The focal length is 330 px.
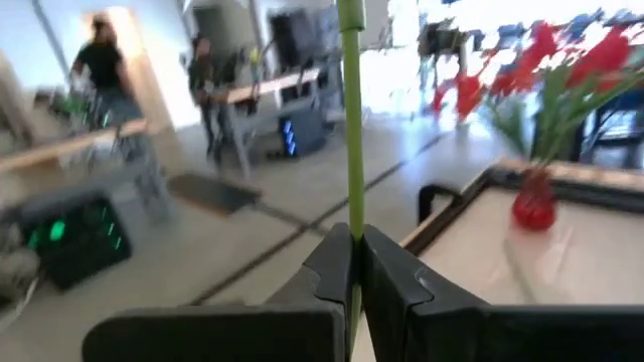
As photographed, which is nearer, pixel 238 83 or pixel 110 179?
pixel 110 179

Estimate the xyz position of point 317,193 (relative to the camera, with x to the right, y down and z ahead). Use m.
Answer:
(-0.069, 0.084, 2.844)

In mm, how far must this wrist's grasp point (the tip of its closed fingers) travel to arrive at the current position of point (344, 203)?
2500

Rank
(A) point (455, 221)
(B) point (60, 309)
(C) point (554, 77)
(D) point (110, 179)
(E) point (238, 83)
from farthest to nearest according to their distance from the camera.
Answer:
(E) point (238, 83) → (D) point (110, 179) → (B) point (60, 309) → (A) point (455, 221) → (C) point (554, 77)

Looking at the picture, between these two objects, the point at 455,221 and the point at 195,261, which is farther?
the point at 195,261

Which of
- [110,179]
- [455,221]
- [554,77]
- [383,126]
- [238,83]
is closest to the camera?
[554,77]

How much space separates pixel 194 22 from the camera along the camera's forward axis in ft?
12.77

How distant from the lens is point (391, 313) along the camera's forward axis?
2.67 inches

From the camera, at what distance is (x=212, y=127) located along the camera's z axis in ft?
12.29

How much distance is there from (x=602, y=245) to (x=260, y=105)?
3.52 metres

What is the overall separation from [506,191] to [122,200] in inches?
139.27

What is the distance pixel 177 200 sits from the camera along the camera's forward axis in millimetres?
3131

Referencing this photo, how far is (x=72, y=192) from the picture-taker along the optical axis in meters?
2.17

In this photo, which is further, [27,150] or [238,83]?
[238,83]

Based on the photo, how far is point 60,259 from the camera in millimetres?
2039

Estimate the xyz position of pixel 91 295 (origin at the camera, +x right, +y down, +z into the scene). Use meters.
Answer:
(-1.445, 0.687, 1.987)

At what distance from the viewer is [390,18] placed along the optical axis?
178.96 inches

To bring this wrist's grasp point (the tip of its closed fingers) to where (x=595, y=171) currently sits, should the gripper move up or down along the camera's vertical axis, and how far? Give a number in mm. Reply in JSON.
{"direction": "up", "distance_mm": 46}

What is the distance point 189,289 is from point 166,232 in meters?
0.85

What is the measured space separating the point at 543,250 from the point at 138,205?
342.1 centimetres

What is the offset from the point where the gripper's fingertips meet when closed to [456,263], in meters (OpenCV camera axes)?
(0.198, 0.108, 0.407)

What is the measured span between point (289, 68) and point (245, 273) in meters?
2.84

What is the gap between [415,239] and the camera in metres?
0.57

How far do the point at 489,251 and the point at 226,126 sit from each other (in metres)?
3.38

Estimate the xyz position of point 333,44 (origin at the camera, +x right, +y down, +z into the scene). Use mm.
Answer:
(110, -1873, 4369)

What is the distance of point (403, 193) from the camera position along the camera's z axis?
8.541ft

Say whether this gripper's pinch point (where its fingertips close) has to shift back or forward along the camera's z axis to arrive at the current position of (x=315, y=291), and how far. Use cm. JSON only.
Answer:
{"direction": "back", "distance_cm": 4.6}
